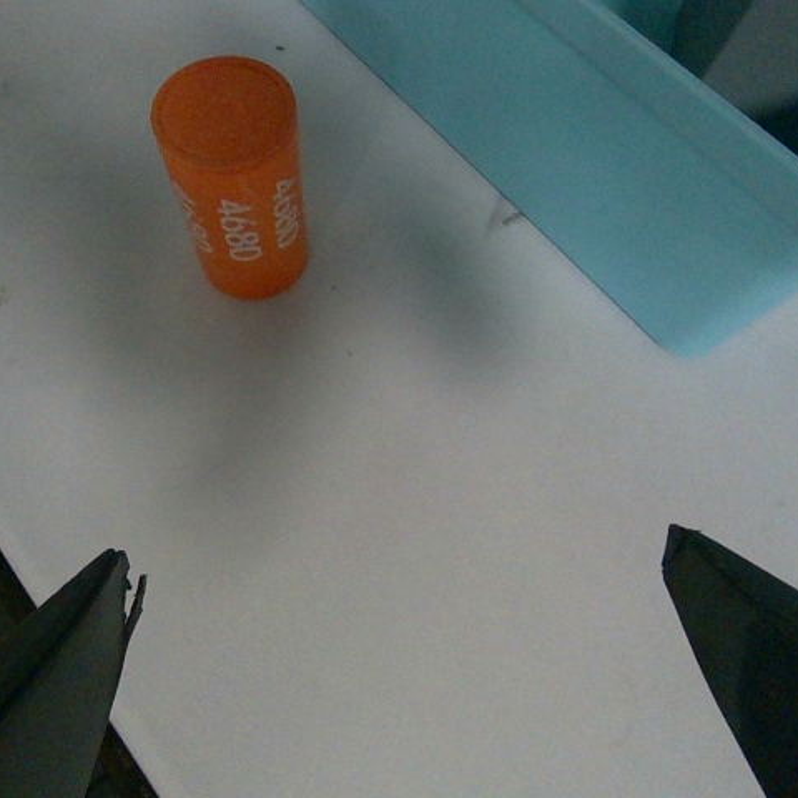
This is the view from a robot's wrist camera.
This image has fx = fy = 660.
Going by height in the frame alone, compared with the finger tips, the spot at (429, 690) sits lower.
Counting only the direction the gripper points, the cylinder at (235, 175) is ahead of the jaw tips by 13.4 cm.
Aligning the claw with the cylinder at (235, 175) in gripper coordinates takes 3.3 cm to the left and 3.0 cm up.
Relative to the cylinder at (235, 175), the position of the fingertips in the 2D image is lower.
